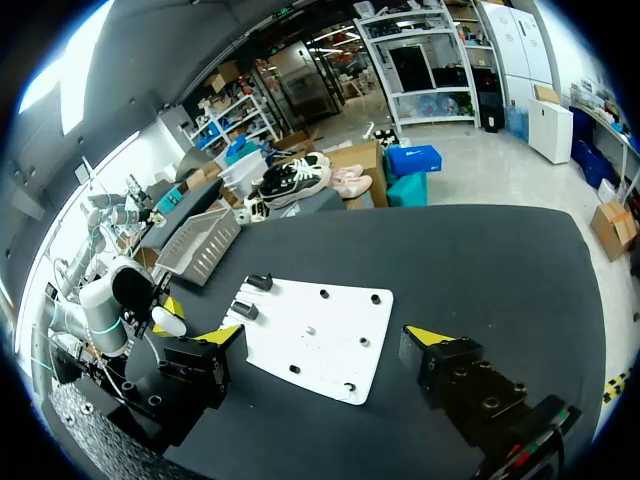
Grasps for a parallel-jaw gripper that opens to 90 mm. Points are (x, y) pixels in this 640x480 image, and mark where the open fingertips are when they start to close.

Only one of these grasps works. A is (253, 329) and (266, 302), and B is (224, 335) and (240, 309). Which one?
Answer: A

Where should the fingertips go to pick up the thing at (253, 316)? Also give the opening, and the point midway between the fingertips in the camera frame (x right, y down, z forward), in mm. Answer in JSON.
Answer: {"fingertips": [[241, 327], [257, 299]], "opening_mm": 59, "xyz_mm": [-133, 110, 346]}

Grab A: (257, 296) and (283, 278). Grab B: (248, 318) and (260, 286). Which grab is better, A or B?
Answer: A

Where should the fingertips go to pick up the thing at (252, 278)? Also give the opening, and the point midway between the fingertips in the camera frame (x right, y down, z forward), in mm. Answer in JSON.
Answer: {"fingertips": [[257, 301], [269, 270]], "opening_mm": 67, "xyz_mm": [-112, 64, 377]}

